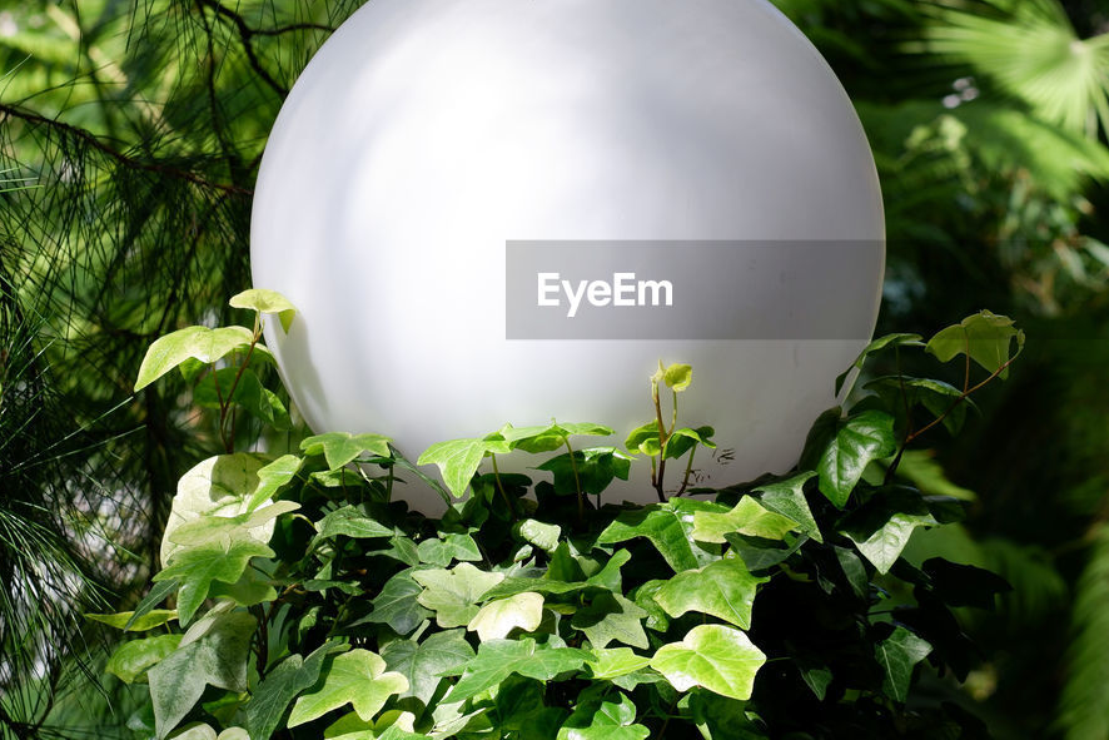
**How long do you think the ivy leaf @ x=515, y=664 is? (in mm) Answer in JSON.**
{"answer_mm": 74}

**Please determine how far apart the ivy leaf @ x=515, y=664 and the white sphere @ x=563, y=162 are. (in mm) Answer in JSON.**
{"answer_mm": 273}

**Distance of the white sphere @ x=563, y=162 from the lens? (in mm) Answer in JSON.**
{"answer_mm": 911}

